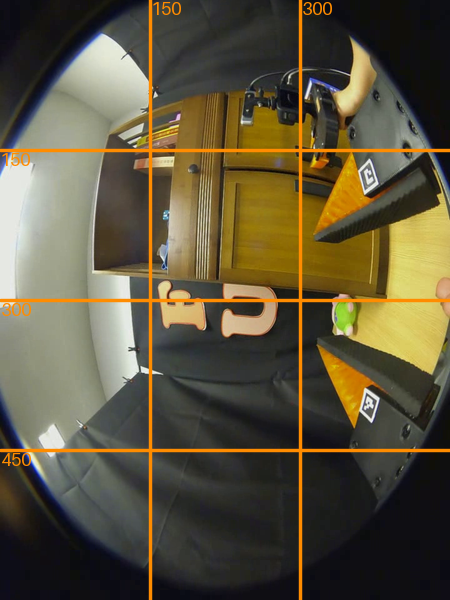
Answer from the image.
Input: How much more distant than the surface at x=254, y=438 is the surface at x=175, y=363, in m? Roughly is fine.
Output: 0.54 metres
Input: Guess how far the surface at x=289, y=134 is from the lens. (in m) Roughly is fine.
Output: 0.38 metres
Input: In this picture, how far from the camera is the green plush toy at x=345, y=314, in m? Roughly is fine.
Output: 0.64 metres
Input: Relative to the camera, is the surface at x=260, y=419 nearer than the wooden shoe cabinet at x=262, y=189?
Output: No
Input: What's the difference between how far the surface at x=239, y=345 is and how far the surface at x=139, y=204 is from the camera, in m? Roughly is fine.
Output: 0.28 metres
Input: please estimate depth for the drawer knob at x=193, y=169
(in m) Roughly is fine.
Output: 0.43 metres
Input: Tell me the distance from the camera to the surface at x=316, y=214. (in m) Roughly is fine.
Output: 0.42 metres
